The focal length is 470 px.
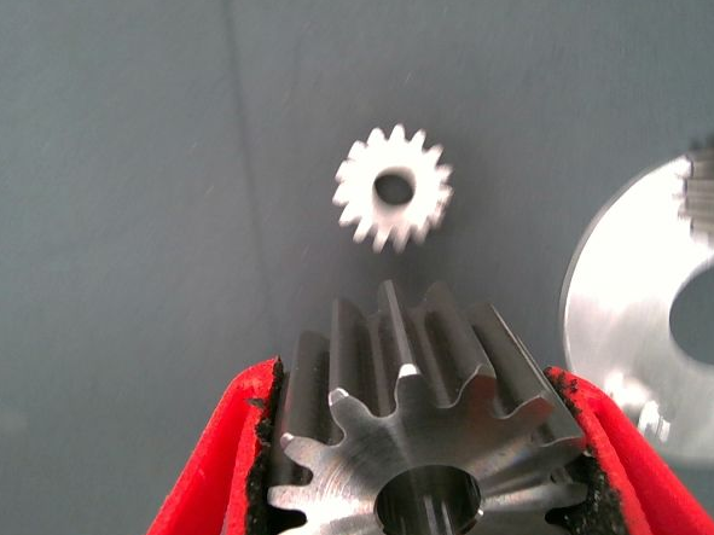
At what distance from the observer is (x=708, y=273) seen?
202 millimetres

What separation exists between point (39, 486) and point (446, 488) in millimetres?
247

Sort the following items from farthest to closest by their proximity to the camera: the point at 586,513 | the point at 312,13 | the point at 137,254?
the point at 137,254
the point at 312,13
the point at 586,513

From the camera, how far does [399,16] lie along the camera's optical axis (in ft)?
0.621

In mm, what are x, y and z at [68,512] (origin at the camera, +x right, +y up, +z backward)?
(-146, -124, -239)

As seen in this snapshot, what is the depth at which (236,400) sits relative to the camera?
0.079 metres

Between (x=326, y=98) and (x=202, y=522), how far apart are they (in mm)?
168

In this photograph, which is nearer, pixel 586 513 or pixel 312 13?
pixel 586 513

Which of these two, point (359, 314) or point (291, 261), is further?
point (291, 261)

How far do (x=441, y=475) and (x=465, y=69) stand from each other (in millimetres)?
166

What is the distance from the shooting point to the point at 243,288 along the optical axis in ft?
0.695

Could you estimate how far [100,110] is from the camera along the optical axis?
19.9 cm

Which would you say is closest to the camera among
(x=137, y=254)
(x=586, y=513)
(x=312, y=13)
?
(x=586, y=513)

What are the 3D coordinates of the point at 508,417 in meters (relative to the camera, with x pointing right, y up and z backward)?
(0.022, -0.022, -0.068)

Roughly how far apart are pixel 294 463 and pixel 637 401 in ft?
0.643

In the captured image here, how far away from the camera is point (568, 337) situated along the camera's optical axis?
0.672ft

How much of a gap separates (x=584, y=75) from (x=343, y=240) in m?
0.121

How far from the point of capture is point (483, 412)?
6.7cm

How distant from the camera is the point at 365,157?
0.645ft

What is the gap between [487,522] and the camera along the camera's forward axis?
74 millimetres

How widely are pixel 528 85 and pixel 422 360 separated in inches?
6.37

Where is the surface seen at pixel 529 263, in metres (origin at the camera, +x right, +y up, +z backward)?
(0.076, 0.002, -0.205)

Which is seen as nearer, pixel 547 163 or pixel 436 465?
pixel 436 465
